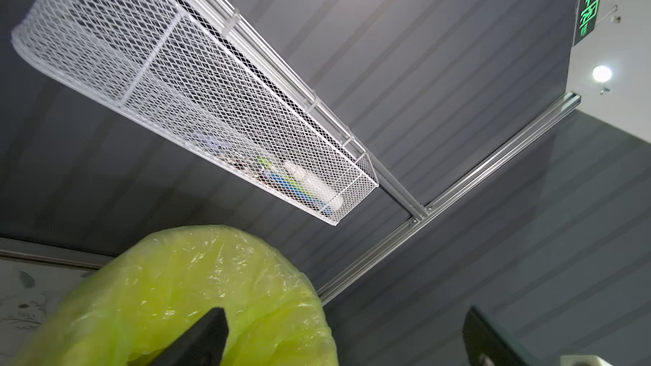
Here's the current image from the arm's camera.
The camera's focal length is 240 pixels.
What advance is still needed to bring the fingertips level with the green bin bag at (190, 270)? Use a full sentence.
Answer: The approach depth from the fingertips to the green bin bag is about 14.5 centimeters.
How far laterally do the gripper fingers have to travel to be aligned with the green bin bag? Use a full sentence.
Answer: To be in line with the green bin bag, the fingertips should slide 17.9 centimeters to the left.
